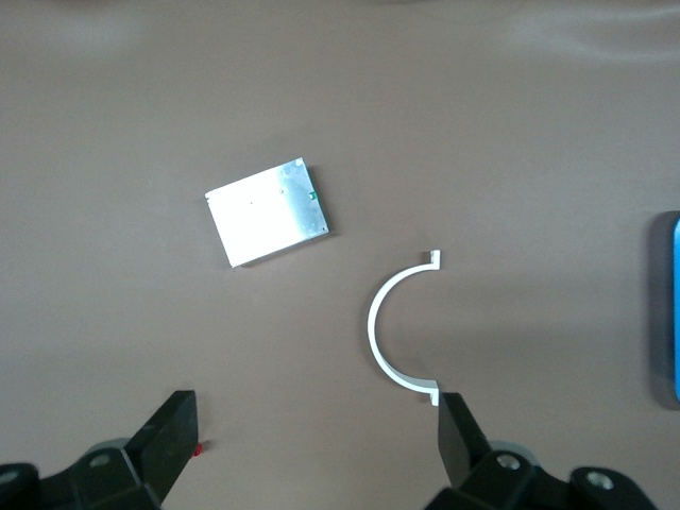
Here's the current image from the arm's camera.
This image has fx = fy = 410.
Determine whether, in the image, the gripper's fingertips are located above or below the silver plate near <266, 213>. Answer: The gripper's fingertips appear below the silver plate near <266, 213> in the image.
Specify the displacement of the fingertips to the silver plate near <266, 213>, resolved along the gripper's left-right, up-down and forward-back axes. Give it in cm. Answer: Roughly 8.6 centimetres left, 8.9 centimetres up and 35.7 centimetres forward.
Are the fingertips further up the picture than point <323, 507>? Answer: Yes.
